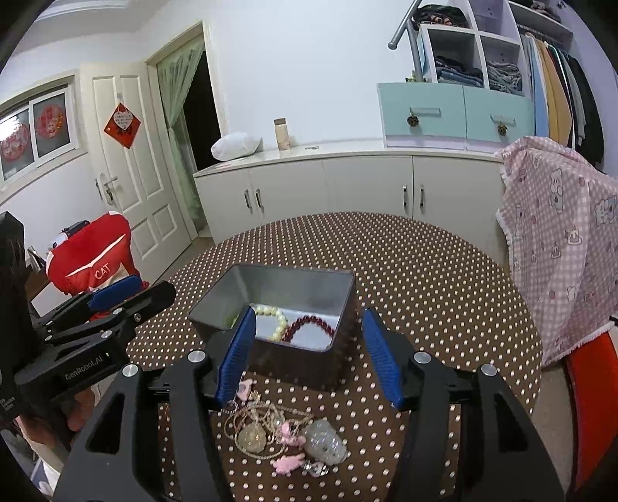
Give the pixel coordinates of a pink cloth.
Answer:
(568, 247)

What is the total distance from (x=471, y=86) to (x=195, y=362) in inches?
45.34

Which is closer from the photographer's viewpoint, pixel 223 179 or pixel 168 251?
pixel 223 179

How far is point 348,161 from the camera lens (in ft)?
2.97

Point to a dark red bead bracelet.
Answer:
(313, 326)

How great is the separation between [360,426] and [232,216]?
1.24 m

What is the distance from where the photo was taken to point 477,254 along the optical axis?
1.001ft

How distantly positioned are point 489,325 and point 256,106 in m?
1.62

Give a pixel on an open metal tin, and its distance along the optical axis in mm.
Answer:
[216,297], 239 mm

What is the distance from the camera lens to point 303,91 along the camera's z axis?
1187 mm

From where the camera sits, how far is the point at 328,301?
248mm

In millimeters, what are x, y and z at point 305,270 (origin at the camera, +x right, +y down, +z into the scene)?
(-3, 18, 236)

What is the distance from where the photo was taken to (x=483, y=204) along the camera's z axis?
2.547 ft

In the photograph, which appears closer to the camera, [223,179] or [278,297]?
[278,297]

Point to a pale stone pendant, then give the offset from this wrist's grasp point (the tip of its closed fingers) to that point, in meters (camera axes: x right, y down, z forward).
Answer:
(324, 446), offset (0.011, 0.109, 0.007)

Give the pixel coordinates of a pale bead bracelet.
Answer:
[282,326]

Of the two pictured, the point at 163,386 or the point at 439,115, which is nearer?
the point at 163,386

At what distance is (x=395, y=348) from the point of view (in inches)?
3.20

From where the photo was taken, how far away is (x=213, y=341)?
0.09 m

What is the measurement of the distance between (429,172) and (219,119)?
4.763ft

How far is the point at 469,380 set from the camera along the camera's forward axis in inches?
2.41

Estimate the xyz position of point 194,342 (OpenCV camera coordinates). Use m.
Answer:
(-0.139, 0.110, 0.253)

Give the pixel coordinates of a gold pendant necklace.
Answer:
[253,436]
